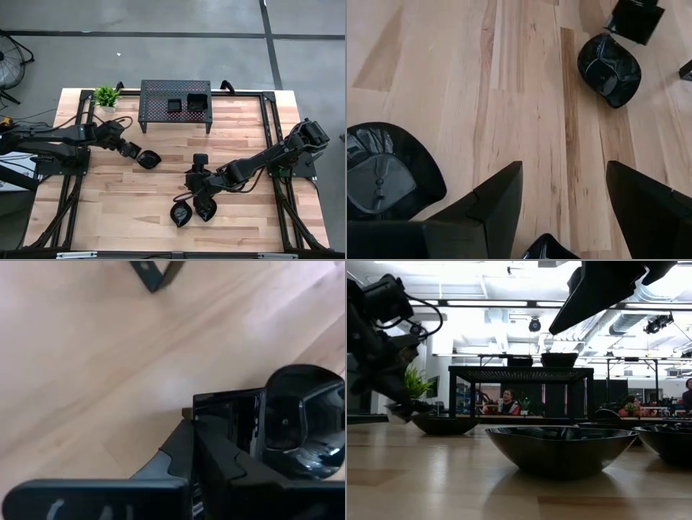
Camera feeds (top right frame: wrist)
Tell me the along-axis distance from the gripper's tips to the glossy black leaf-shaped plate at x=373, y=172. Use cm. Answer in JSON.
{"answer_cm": 7.4}
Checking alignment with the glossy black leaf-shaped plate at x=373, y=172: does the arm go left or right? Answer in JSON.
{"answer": "left"}
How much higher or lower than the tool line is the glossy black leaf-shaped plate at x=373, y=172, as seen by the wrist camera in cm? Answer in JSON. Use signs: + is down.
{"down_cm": 4.7}
